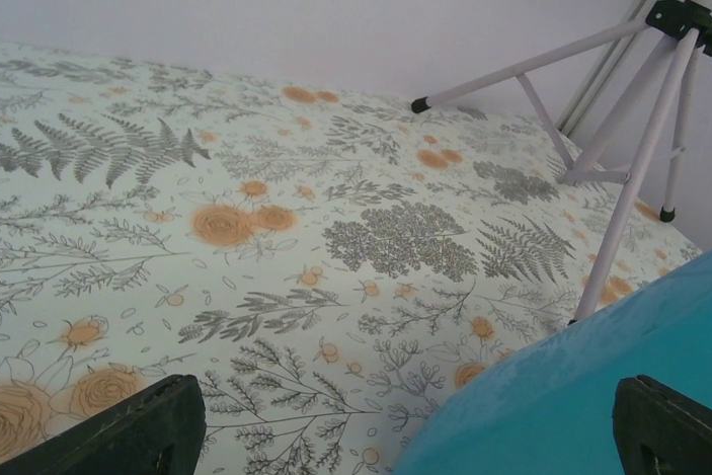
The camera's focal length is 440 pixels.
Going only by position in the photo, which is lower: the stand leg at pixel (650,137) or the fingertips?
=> the fingertips
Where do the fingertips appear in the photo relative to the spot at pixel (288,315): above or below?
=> below
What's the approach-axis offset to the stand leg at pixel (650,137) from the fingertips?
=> around 306 mm
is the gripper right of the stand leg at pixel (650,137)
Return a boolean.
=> false
